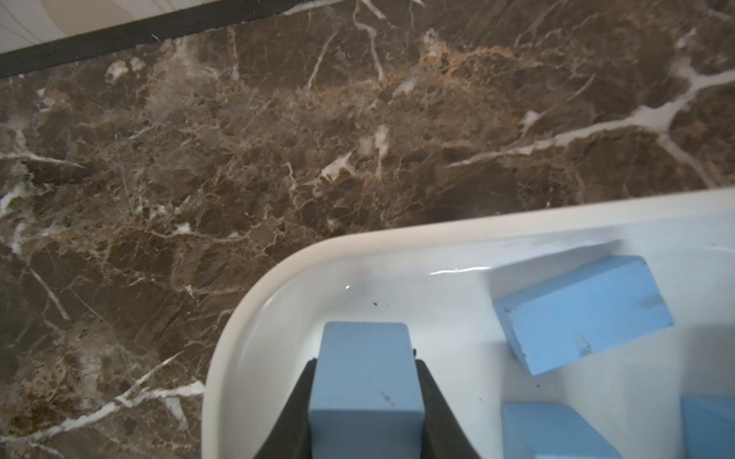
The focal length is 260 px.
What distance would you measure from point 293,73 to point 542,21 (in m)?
0.14

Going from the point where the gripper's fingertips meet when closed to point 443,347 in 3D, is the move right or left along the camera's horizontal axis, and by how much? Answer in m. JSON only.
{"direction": "right", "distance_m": 0.038}

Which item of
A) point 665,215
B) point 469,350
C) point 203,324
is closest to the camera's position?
point 665,215

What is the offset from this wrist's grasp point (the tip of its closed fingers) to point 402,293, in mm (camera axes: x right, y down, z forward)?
(18, -20, 34)

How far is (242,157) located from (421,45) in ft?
0.39

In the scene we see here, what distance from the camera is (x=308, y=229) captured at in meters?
0.14

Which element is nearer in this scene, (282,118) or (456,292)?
(456,292)

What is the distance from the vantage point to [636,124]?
127 mm

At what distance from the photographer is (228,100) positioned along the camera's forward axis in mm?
154

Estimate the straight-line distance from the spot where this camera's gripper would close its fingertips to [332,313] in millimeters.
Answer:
42

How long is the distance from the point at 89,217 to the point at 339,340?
0.604 feet

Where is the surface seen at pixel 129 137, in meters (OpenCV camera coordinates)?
(-0.147, -0.053, 0.160)

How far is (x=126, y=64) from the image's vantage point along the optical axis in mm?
164

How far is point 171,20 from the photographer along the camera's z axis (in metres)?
0.17

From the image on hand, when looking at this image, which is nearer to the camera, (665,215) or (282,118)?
(665,215)

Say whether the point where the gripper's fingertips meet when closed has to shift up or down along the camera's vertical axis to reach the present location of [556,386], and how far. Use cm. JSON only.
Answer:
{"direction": "down", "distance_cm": 1.8}

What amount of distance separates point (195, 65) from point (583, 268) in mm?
236

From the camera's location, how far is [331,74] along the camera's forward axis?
14.7 cm

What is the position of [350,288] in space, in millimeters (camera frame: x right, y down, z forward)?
(-7, 29, 131)

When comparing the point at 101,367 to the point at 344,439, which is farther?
the point at 101,367

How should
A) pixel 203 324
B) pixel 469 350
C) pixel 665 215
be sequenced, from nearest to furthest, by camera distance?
1. pixel 665 215
2. pixel 469 350
3. pixel 203 324

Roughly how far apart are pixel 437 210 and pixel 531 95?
2.92 inches

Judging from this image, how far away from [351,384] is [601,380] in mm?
124

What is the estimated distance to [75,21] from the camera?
7.35 inches

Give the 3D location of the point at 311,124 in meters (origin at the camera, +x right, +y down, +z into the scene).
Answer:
(-0.031, -0.056, 0.146)

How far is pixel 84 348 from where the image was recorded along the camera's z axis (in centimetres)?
15.3

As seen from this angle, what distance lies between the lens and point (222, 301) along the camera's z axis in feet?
0.47
